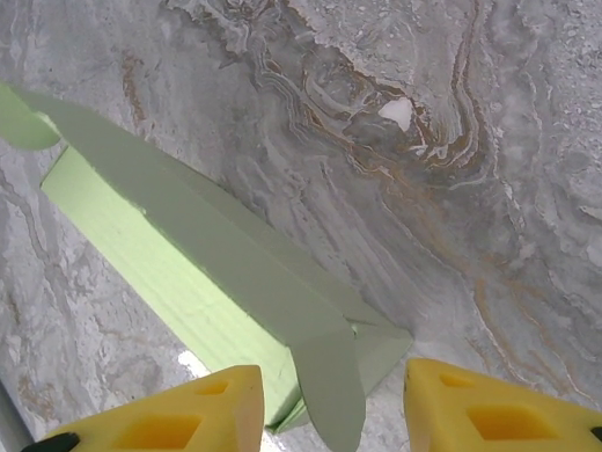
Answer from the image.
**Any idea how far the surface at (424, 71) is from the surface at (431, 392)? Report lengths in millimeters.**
approx 226mm

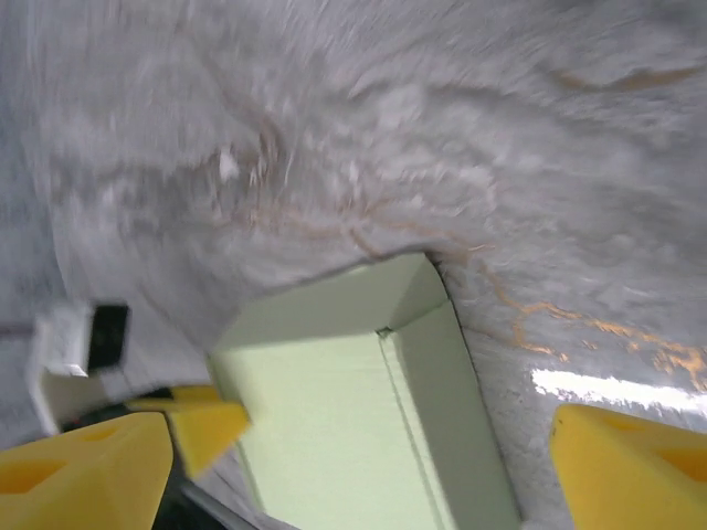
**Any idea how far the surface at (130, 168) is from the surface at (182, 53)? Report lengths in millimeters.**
approx 139mm

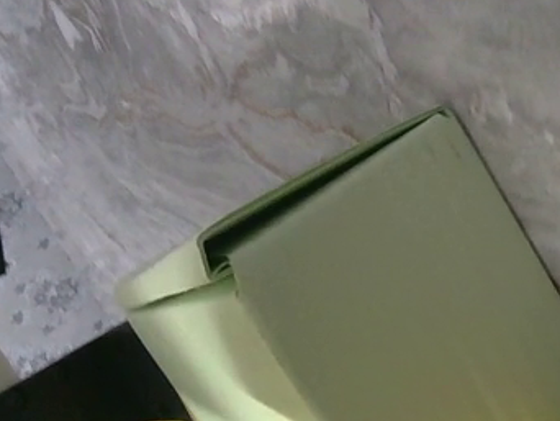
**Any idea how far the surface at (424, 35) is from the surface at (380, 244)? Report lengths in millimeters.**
approx 30mm

